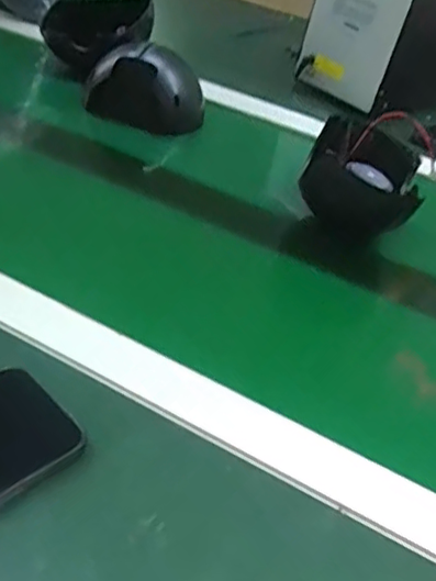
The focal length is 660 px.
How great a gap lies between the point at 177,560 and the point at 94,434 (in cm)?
8.0

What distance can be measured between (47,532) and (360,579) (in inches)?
6.19

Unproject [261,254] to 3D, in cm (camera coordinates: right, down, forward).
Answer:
(3.9, -3.2, 61.3)

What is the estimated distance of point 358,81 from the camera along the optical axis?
0.779 metres

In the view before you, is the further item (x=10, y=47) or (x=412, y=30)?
(x=10, y=47)

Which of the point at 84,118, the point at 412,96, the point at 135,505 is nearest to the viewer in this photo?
the point at 135,505

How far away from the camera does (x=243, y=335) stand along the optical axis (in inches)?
25.79

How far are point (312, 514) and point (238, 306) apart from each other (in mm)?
316

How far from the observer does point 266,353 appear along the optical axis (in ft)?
2.132

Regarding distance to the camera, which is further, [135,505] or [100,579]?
[135,505]

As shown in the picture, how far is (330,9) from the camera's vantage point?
31.06 inches

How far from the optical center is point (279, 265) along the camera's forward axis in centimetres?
60.6

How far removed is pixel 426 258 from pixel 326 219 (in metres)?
0.475

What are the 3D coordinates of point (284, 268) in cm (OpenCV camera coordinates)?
(5.9, -1.9, 60.5)

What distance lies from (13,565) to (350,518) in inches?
6.87

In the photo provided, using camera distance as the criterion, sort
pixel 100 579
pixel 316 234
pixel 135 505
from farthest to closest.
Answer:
1. pixel 316 234
2. pixel 135 505
3. pixel 100 579

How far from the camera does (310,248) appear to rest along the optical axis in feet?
2.109

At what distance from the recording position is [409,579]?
33.4 cm

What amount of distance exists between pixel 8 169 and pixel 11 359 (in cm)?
74.8

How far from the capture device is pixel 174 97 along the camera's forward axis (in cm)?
67.3

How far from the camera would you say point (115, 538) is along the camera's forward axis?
31.4 centimetres

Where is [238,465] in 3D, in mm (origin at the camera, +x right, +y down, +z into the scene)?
(11, 98, 368)
